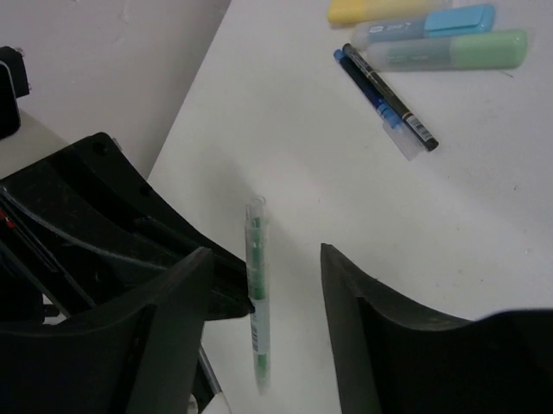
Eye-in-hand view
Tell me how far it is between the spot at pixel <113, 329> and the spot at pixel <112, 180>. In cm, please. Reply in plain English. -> Roughly 12.8 centimetres.
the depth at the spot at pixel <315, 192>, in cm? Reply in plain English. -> About 34.1 centimetres from the camera.
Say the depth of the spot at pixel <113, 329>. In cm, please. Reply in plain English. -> Estimated at 6.4 centimetres.
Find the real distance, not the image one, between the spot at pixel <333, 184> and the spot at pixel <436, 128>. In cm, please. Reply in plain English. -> That's roughly 10.2 centimetres.
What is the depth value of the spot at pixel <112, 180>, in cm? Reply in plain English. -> The spot at pixel <112, 180> sits about 17.4 centimetres away.
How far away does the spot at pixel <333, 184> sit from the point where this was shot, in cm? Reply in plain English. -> Approximately 32.7 centimetres.
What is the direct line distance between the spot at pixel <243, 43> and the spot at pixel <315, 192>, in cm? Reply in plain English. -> 25.1 centimetres
